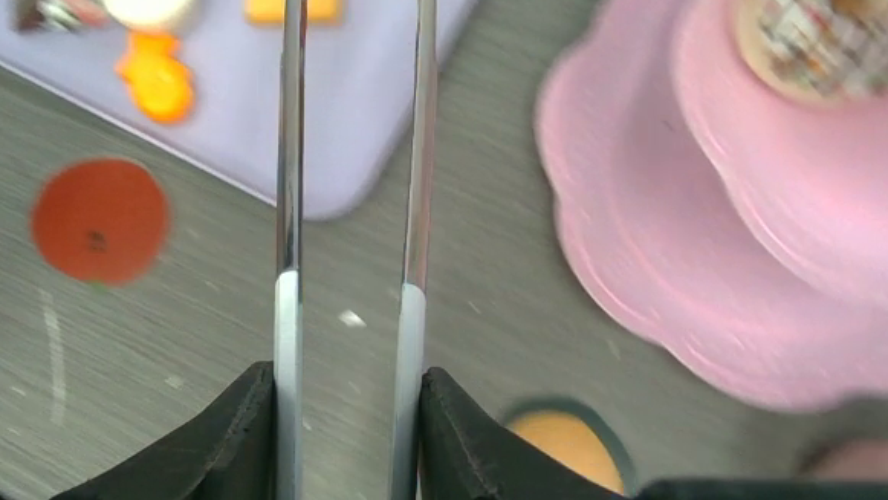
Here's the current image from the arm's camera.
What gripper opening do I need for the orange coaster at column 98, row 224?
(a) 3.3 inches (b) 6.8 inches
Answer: (a)
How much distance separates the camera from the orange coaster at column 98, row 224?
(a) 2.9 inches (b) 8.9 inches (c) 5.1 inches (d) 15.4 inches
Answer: (d)
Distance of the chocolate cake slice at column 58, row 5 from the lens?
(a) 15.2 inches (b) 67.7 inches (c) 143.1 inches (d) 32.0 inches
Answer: (a)
